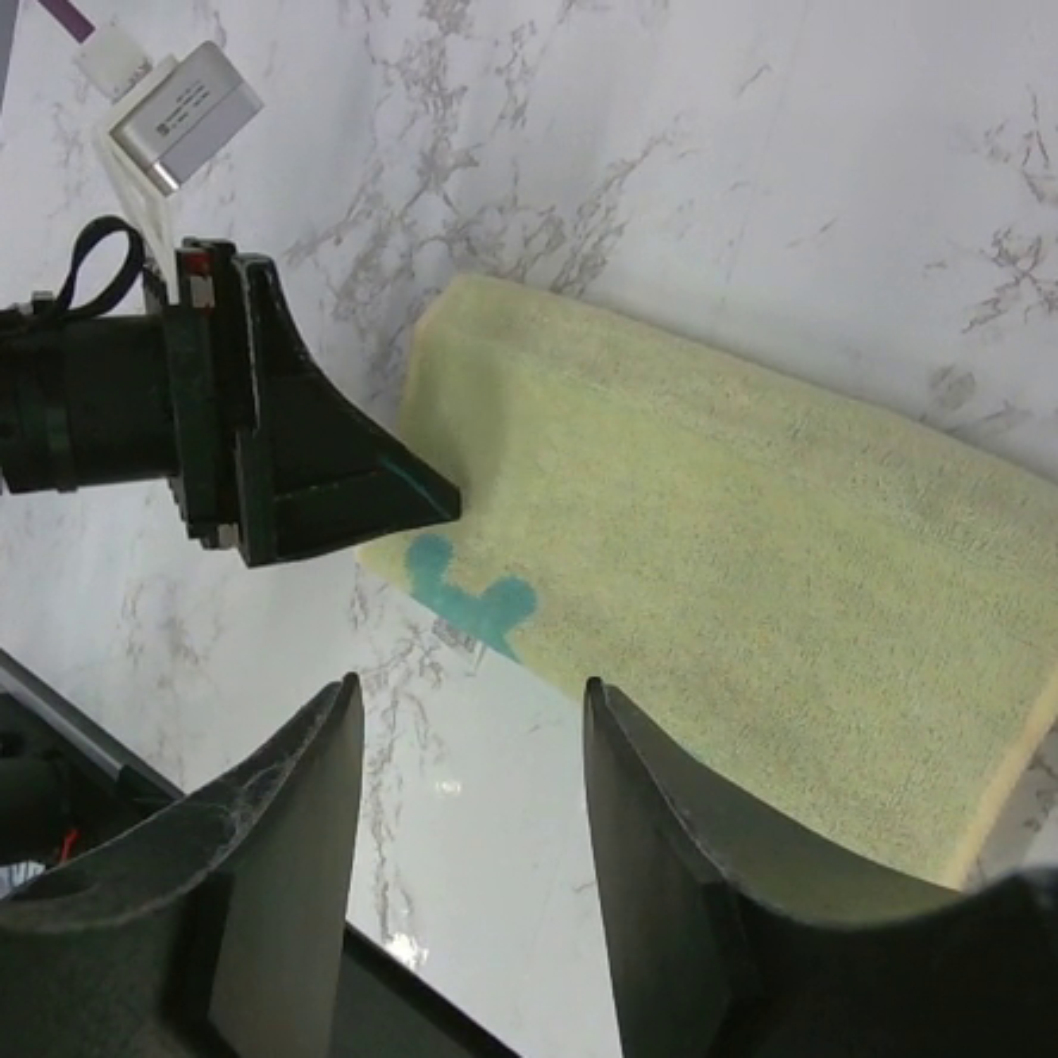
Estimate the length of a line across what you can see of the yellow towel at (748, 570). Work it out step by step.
Actual size ≈ 25.2 cm
Opposite edges: (403, 408), (1054, 715)
Apparent size = sqrt((1054 - 403)^2 + (715 - 408)^2) = 720 px
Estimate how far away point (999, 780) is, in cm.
25.0
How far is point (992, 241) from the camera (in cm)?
26.9
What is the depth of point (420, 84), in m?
0.409
